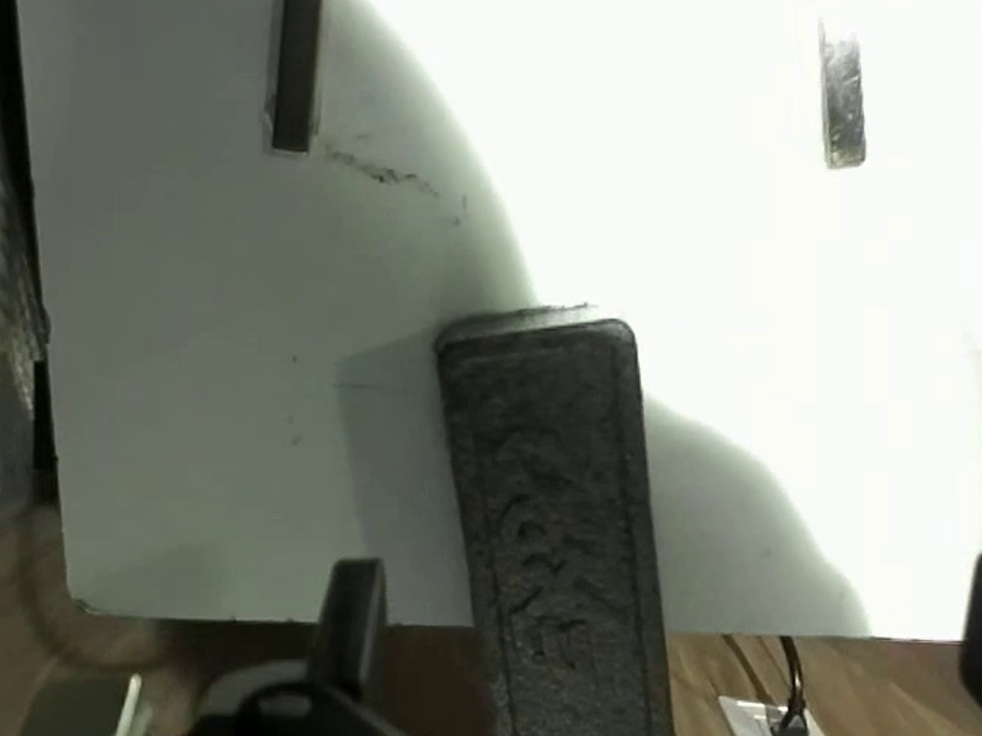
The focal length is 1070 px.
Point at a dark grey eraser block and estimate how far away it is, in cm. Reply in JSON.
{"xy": [539, 369], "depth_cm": 26.3}
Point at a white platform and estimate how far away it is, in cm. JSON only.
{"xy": [889, 311], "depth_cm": 28.4}
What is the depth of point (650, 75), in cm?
27.1
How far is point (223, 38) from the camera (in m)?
0.273
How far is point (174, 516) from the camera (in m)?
0.308
